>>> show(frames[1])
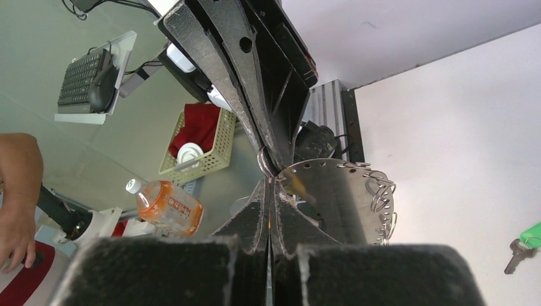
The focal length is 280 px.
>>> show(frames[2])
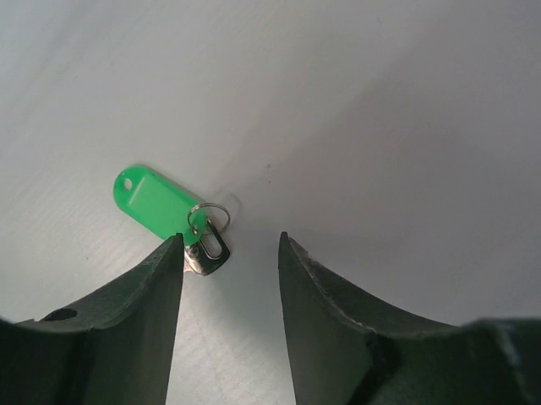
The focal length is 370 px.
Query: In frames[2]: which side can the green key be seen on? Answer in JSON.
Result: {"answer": "left"}
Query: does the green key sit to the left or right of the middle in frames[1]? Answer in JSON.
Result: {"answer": "right"}
